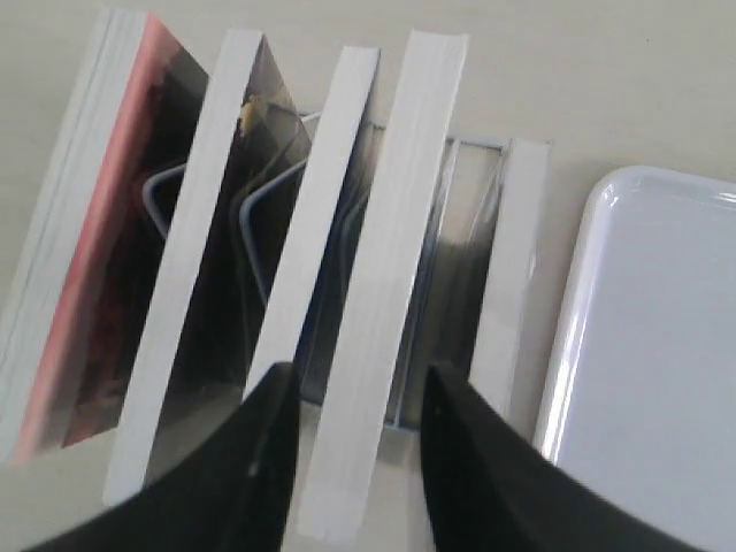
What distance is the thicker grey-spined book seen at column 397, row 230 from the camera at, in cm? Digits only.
16.4
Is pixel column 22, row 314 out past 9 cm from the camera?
yes
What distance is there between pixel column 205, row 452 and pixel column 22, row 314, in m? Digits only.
0.133
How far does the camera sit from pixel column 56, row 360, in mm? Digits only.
184
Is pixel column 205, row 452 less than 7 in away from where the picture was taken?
yes
